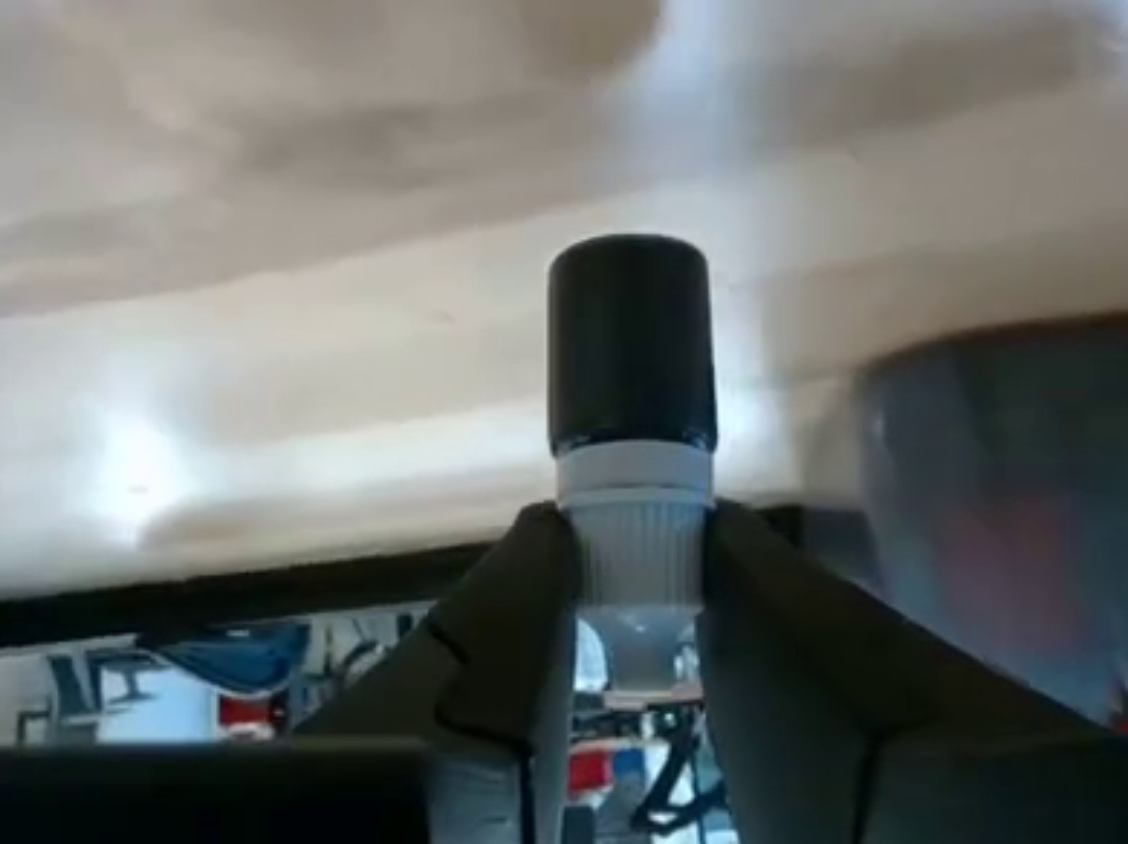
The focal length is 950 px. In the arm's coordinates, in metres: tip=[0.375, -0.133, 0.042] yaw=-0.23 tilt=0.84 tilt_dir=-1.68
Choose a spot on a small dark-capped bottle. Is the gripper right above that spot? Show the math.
Small dark-capped bottle: pixel (629, 397)
Where the gripper would land: (593, 182)
Error right in the image: about -0.003 m
Error up in the image: about 0.018 m (as if seen from straight overhead; perspective puts the point's pixel below the landing spot)
Image right, in the arm's axes = (cos(yaw), sin(yaw)) = (cos(-0.23), sin(-0.23)) = (0.974, -0.228)
Image up, in the arm's axes = (-sin(yaw), cos(yaw)) = (0.228, 0.974)
Move = error right * image right + error up * image up = -0.003 * (0.974, -0.228) + 0.018 * (0.228, 0.974) = (0.001, 0.018) m
New position = tip + move = (0.375, -0.133) + (0.001, 0.018) = (0.376, -0.115) m
Distance to move = sqrt(0.001^2 + 0.018^2) = 0.018 m
Lined up (within 0.02 m)? 0.018 < 0.02, so yes
